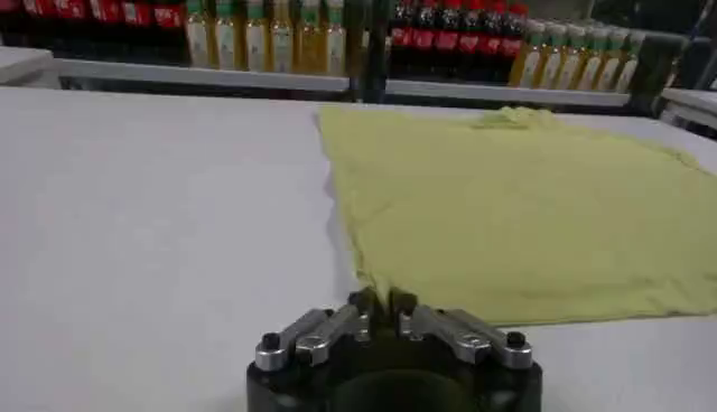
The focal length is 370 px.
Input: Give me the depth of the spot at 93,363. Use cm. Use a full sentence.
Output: The estimated depth of the spot at 93,363 from the camera is 17.5 centimetres.
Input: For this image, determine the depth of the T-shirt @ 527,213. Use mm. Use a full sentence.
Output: The T-shirt @ 527,213 has a depth from the camera of 346 millimetres.
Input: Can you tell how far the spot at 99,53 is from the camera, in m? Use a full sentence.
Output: Seen from the camera, the spot at 99,53 lies at a depth of 0.941 metres.
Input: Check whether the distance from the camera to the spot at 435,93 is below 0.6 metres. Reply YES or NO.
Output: NO
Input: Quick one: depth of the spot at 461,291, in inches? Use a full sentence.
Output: The depth of the spot at 461,291 is 9.5 inches.
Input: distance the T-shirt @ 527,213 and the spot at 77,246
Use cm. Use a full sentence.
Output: The straight-line distance between the T-shirt @ 527,213 and the spot at 77,246 is 36.0 centimetres.
